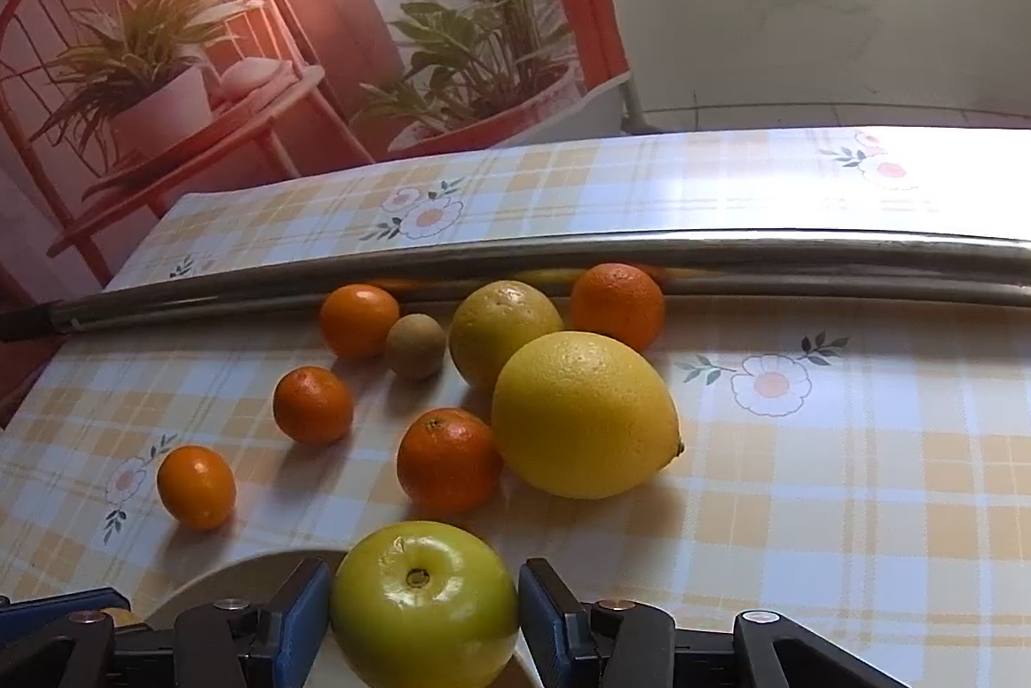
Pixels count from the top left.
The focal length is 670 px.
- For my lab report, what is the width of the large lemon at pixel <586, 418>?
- 5.8 centimeters
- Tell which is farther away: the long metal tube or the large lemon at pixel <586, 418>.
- the long metal tube
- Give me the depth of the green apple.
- 12.3 centimeters
